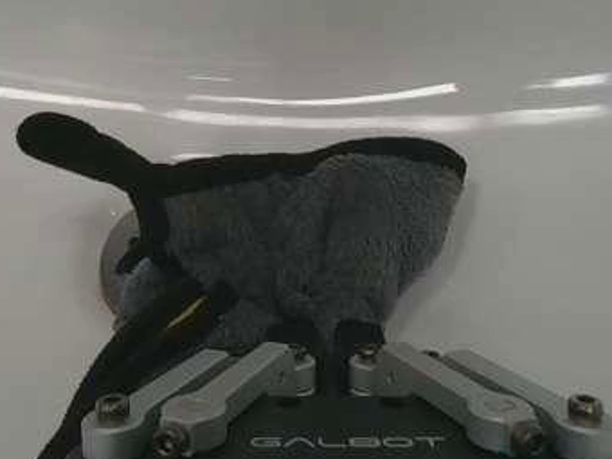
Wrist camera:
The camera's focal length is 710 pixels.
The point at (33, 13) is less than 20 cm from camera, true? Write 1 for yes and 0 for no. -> 0
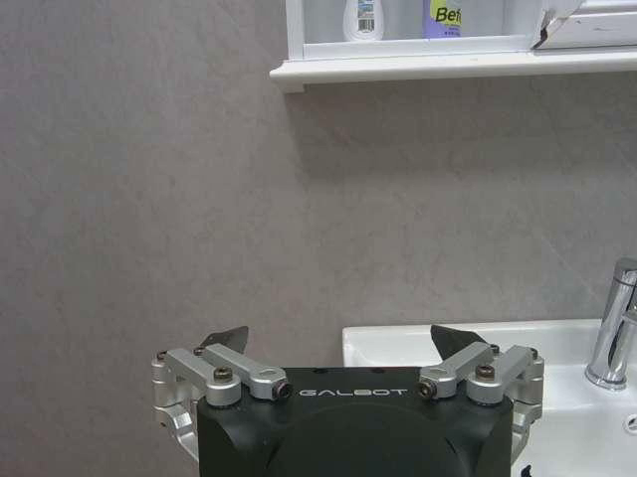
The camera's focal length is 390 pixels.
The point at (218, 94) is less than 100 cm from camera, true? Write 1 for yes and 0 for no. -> 1
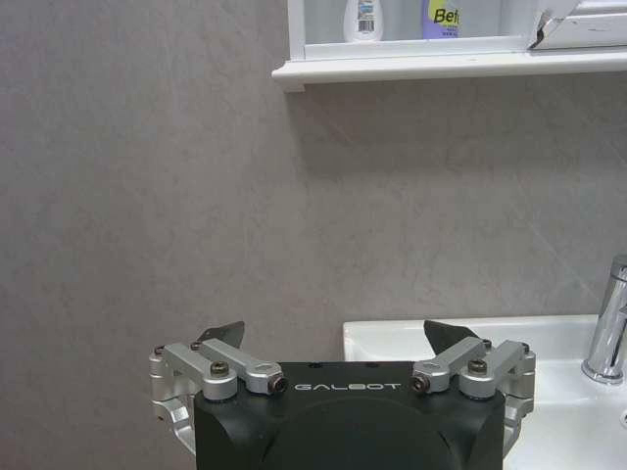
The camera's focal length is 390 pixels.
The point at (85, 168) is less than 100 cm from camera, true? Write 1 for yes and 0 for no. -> 1
